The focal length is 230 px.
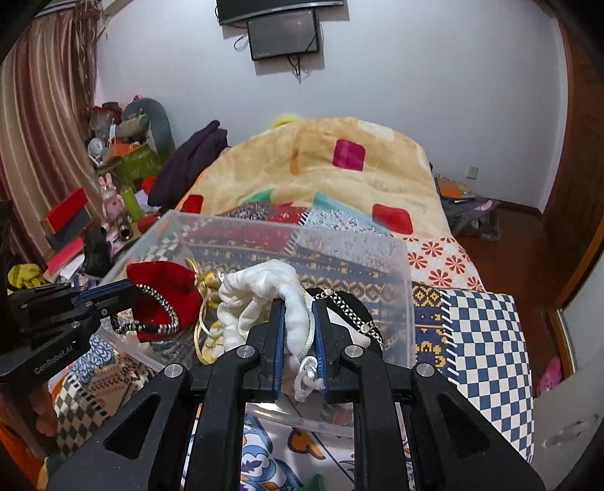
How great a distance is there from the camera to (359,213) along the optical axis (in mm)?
463

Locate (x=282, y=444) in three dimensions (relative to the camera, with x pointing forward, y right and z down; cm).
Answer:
(13.2, -0.9, 14.8)

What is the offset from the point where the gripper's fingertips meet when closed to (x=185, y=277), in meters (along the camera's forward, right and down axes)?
(0.055, -0.095, -0.014)

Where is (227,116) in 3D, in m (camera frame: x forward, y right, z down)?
(1.341, -0.459, -0.905)

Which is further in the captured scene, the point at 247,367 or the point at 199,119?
the point at 199,119

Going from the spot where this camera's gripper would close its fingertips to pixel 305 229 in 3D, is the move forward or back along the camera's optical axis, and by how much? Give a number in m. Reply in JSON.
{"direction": "forward", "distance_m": 0.087}

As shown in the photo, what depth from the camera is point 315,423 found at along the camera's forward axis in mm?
91

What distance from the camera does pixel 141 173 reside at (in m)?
1.303

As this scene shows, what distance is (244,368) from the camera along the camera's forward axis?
0.234ft

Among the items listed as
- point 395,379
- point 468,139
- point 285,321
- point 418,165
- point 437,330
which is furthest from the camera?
point 468,139

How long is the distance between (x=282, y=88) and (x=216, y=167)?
34.49 inches

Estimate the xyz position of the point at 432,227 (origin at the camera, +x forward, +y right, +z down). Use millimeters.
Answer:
(437, 295, -50)

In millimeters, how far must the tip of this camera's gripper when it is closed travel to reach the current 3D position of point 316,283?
126

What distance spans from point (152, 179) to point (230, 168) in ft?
2.055

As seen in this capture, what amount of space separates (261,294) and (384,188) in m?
0.513

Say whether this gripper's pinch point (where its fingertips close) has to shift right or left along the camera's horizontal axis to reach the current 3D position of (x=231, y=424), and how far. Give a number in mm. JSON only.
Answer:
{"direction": "left", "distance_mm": 18}

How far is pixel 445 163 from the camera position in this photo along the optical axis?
1251 millimetres

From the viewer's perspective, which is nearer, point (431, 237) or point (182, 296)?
point (182, 296)

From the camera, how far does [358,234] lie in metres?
0.204

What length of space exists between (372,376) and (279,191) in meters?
0.482

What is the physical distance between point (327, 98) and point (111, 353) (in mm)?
1476

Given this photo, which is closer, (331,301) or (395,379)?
(395,379)

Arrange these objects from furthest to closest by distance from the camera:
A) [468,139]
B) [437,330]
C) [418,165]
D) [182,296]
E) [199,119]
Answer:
[199,119] > [468,139] > [418,165] > [437,330] > [182,296]

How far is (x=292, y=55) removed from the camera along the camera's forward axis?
100.6cm

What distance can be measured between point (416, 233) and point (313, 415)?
0.386 m

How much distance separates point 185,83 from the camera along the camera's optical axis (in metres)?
1.182

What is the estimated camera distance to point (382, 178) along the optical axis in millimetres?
555
